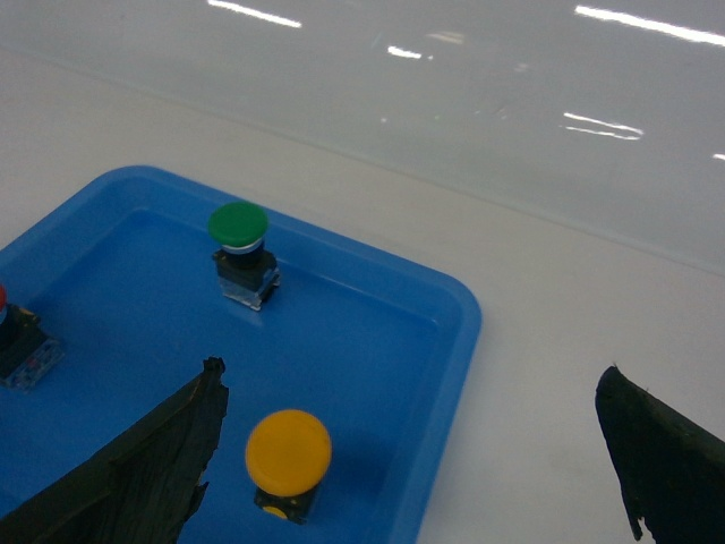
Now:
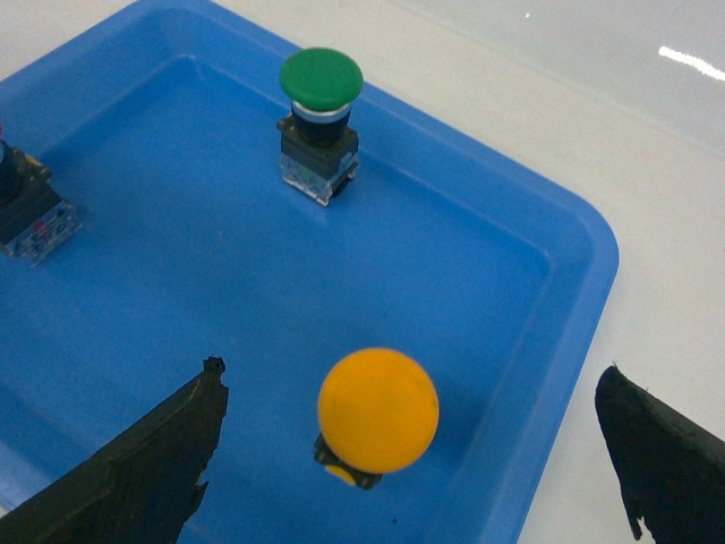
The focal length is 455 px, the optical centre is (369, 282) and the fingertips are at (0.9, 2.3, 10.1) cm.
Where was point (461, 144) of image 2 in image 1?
[356, 249]
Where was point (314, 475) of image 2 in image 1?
[257, 522]
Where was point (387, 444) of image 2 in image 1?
[294, 475]
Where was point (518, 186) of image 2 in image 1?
[402, 274]
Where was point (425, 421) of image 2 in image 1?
[320, 453]
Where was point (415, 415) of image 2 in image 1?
[313, 451]
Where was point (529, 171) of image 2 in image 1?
[409, 262]
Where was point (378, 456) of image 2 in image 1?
[288, 484]
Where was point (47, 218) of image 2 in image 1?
[36, 353]
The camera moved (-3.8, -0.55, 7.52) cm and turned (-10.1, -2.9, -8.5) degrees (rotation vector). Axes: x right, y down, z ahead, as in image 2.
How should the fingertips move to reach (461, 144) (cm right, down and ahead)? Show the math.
Match in image 1: (356, 249)
Lens distortion: small
With the camera's turn undone = (356, 249) rotated by (10.1, 2.9, 8.5) degrees = (390, 167)
Shift in x = 390 - 461 = -71 px
Pixels from centre = 390 - 369 = 21 px
Depth = (focal length * move right - pixels from centre * move ahead) / shift = (455 * (-3.8) - 21 * 7.52) / (-71) = (-1729 - 157.92) / (-71) = -1886.92 / (-71) = 26.6 cm
Right of the camera = (x - centre x) * depth / focal length = (461 - 369) * 26.6 / 455 = 5.4 cm
Down from the camera = (y - centre y) * depth / focal length = (144 - 282) * 26.6 / 455 = -8.1 cm
From the fingertips = (right, down, depth) - fingertips = (5.4, -8.1, 26.6) - (0.9, 2.3, 10.1) = (4.5, -10.4, 16.5) cm
Between the fingers? no
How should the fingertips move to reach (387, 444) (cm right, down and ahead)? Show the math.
Match in image 1: (294, 475)
Lens distortion: small
With the camera's turn undone = (294, 475) rotated by (10.1, 2.9, 8.5) degrees = (301, 375)
Shift in x = 301 - 387 = -86 px
Pixels from centre = 301 - 369 = -68 px
Depth = (focal length * move right - pixels from centre * move ahead) / shift = (455 * (-3.8) - (-68) * 7.52) / (-86) = (-1729 - (-511.36)) / (-86) = -1217.64 / (-86) = 14.2 cm
Right of the camera = (x - centre x) * depth / focal length = (387 - 369) * 14.2 / 455 = 0.6 cm
Down from the camera = (y - centre y) * depth / focal length = (444 - 282) * 14.2 / 455 = 5.1 cm
From the fingertips = (right, down, depth) - fingertips = (0.6, 5.1, 14.2) - (0.9, 2.3, 10.1) = (-0.3, 2.8, 4.1) cm
Between the fingers? no
